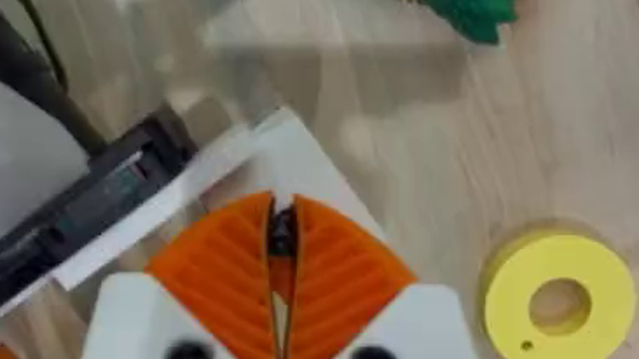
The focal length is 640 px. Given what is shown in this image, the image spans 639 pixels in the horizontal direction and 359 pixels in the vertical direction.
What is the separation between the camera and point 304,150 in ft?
0.630

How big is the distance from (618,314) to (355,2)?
23.9 cm

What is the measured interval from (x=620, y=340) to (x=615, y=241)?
5.9 centimetres

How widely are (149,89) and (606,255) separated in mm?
281

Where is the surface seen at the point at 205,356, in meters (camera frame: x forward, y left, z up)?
(0.129, 0.024, -0.037)

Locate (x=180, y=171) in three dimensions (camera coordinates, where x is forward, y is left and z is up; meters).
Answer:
(0.182, 0.040, 0.002)

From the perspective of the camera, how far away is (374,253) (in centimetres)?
16.8

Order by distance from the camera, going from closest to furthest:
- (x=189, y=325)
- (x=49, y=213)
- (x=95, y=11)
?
(x=189, y=325)
(x=49, y=213)
(x=95, y=11)

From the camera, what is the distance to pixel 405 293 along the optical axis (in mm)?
157

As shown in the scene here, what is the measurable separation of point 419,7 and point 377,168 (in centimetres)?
9.4

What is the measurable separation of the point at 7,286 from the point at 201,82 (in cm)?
20.0

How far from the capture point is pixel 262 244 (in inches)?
6.69

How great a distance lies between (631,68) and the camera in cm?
38.4

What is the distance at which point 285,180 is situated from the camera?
0.192 metres

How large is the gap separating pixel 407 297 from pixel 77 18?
0.911ft

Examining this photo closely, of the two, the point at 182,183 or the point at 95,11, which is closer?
the point at 182,183

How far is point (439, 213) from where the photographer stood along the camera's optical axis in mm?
389

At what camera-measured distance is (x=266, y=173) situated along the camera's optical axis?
0.625 ft

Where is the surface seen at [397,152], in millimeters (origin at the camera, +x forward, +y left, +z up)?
(380, -45, 16)

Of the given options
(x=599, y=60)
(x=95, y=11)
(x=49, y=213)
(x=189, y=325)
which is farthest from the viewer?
(x=599, y=60)

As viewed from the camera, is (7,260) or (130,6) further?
(130,6)

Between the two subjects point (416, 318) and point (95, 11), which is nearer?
point (416, 318)

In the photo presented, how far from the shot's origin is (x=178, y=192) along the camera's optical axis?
18.2 centimetres
